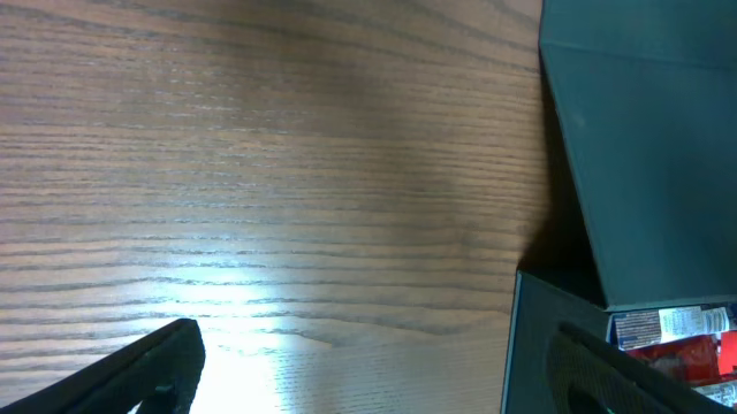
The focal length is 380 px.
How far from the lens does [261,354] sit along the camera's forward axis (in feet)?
0.80

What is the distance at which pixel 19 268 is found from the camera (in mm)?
200

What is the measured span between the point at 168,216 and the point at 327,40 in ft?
0.46

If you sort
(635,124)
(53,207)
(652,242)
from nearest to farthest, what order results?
(53,207)
(652,242)
(635,124)

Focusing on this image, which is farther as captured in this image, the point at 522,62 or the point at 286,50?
the point at 522,62

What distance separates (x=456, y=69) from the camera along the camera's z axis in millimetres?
247

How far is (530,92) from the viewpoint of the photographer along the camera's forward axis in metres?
0.26

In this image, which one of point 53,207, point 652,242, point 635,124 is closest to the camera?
point 53,207

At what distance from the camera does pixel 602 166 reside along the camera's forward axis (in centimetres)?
23.6

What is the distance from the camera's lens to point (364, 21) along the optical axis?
226 millimetres

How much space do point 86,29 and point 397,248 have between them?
214 mm

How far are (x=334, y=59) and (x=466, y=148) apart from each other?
0.348ft

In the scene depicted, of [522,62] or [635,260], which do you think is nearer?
[635,260]

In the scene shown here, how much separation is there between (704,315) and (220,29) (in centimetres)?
36.1

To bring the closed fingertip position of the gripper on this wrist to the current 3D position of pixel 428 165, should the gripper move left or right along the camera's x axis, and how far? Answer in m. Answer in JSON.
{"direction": "right", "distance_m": 0.039}

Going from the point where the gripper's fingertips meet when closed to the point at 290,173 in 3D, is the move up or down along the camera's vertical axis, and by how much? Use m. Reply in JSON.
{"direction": "up", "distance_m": 0.055}

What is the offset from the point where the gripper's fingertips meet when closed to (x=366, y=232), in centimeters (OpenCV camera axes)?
(-0.2, -1.7, 15.3)

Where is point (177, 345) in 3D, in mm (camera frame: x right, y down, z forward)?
(-44, 31, 84)

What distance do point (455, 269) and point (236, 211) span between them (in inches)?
6.11

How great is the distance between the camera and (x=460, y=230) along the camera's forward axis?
0.875ft

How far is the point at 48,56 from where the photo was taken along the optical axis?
18.8 cm

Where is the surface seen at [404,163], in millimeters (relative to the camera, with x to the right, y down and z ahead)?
(22, -29, 248)

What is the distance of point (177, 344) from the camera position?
0.08 metres

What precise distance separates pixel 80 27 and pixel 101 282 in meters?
0.14

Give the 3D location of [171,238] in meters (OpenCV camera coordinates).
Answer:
(-0.117, 0.018, 0.217)

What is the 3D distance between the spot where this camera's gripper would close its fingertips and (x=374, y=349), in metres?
0.18
